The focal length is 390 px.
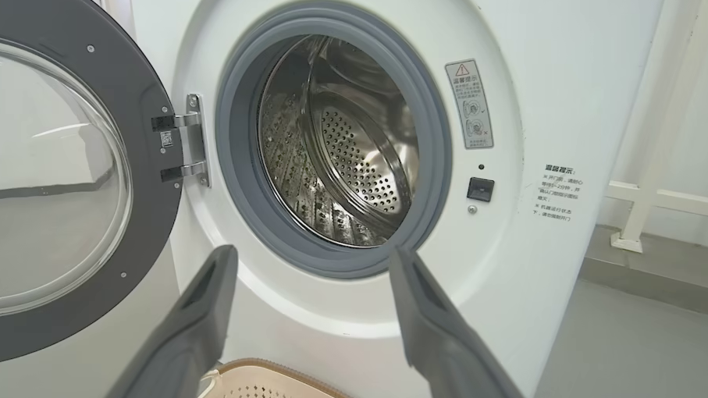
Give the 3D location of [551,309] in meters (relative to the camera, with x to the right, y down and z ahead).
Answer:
(0.180, 0.102, 0.382)

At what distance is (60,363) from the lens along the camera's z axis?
2.302 ft

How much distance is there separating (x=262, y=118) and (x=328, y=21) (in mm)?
230

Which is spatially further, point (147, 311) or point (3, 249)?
point (147, 311)

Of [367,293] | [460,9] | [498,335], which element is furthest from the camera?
[367,293]

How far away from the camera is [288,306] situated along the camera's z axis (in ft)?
1.878

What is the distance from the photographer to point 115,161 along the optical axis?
1.449ft

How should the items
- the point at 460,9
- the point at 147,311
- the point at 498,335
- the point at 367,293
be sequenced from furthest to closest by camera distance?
1. the point at 147,311
2. the point at 367,293
3. the point at 498,335
4. the point at 460,9

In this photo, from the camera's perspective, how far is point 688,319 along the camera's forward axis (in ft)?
3.318

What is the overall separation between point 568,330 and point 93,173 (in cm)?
99.1

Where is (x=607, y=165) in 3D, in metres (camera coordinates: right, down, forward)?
(0.196, -0.026, 0.326)

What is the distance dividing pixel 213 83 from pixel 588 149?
1.429 feet

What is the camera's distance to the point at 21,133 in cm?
35.2

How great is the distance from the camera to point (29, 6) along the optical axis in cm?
34.3

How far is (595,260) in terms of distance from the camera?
107.8 centimetres

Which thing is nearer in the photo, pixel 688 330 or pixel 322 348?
pixel 322 348

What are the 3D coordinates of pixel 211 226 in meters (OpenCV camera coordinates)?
(-0.233, 0.046, 0.599)

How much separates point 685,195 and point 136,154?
4.123ft

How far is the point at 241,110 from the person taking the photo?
53.2 centimetres

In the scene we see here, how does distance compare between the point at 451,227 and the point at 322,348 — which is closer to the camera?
the point at 451,227

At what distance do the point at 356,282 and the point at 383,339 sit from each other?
0.077m

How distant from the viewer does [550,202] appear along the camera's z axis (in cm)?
35.3

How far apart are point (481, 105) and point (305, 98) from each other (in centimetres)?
48.5
